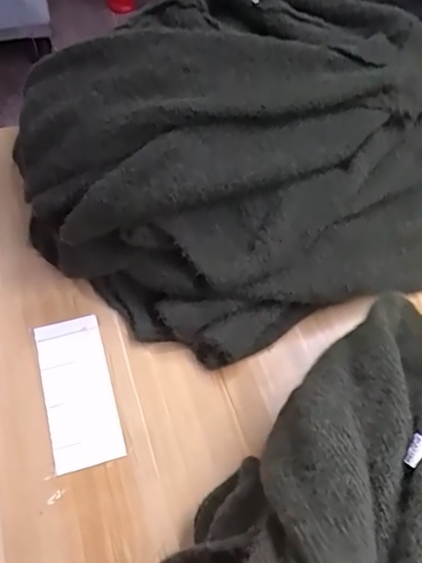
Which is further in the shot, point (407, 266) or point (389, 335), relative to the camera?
point (407, 266)

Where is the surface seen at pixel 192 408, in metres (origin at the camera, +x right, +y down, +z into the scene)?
(-0.022, 0.149, 0.589)

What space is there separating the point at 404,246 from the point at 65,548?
0.55 metres

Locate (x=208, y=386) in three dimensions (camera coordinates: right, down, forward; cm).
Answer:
(-0.3, 12.6, 60.1)

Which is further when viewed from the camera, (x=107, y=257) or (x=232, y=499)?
(x=107, y=257)

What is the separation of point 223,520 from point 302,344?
10.10 inches

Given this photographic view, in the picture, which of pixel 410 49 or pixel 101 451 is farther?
pixel 410 49

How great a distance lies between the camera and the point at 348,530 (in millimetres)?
331

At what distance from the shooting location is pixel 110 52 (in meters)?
0.60

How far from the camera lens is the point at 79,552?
0.52 metres

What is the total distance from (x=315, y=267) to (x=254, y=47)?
263 mm

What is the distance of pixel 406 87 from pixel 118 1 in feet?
5.88

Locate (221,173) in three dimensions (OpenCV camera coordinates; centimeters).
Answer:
(1.2, -11.5, 56.4)

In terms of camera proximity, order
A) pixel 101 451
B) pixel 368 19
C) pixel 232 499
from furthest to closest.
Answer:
pixel 368 19 → pixel 101 451 → pixel 232 499

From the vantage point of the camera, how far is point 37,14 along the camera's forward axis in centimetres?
166.7

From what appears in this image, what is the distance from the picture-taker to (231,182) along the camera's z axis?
1.852 ft

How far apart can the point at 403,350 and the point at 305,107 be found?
0.30 meters

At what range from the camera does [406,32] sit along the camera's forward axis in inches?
27.91

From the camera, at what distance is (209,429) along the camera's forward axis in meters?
0.58

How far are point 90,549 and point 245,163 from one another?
1.441 feet

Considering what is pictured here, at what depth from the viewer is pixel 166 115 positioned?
562 millimetres

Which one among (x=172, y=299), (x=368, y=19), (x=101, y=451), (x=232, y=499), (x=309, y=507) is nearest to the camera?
(x=309, y=507)

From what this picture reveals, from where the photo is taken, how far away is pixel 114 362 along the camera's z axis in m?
0.63
